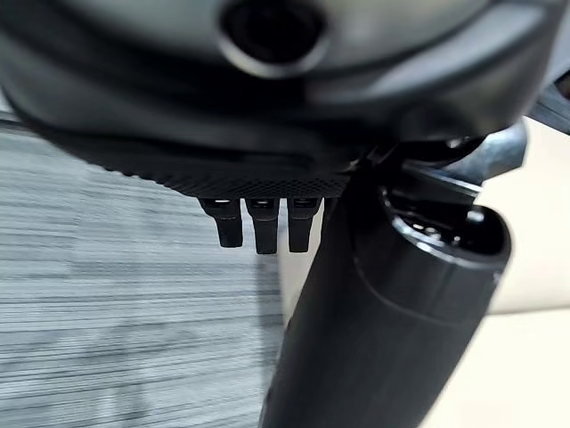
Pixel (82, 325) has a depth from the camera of 0.532m.
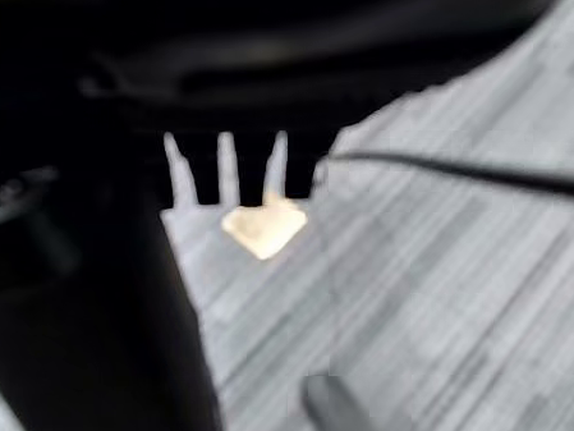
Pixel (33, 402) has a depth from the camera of 0.076m.
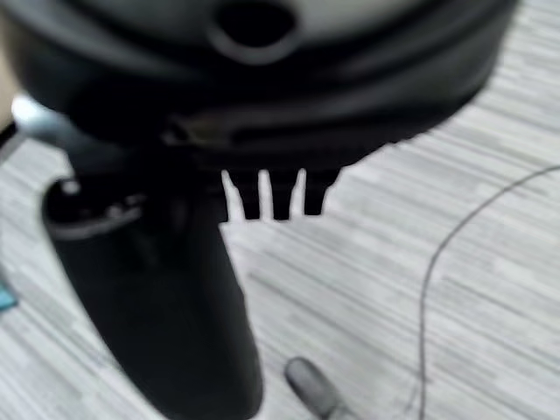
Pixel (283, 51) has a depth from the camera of 0.042m.
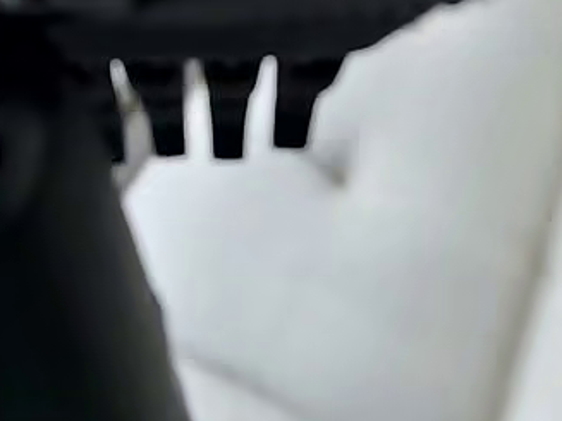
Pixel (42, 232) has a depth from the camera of 0.070m.
